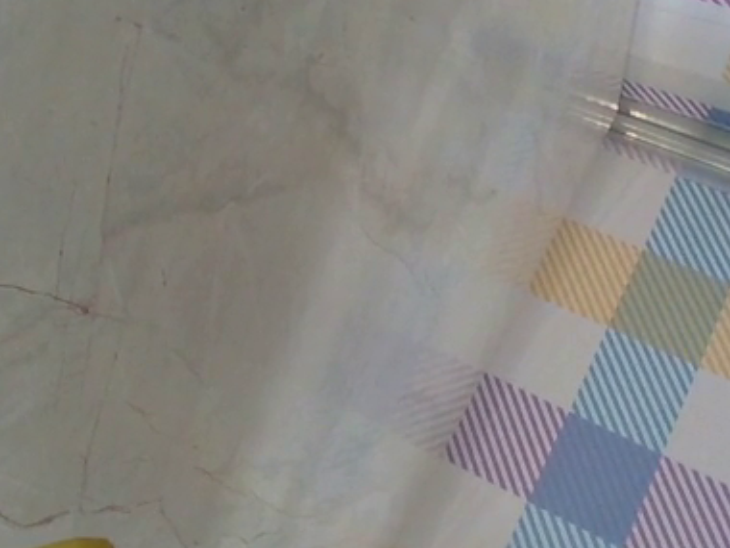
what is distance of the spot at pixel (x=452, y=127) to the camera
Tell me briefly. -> Looking through the camera, the spot at pixel (x=452, y=127) is about 12.4 inches away.
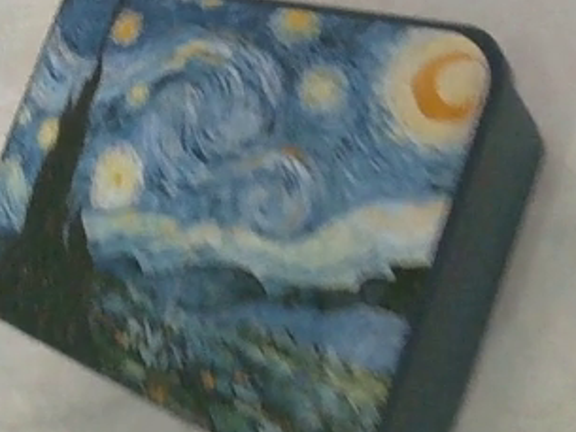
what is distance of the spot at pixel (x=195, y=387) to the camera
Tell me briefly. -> Looking through the camera, the spot at pixel (x=195, y=387) is about 8.4 inches away.
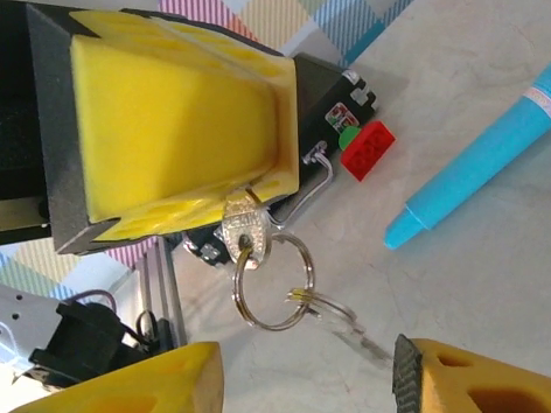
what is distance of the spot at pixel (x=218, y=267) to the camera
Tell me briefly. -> Looking through the camera, the spot at pixel (x=218, y=267) is about 24.2 inches away.
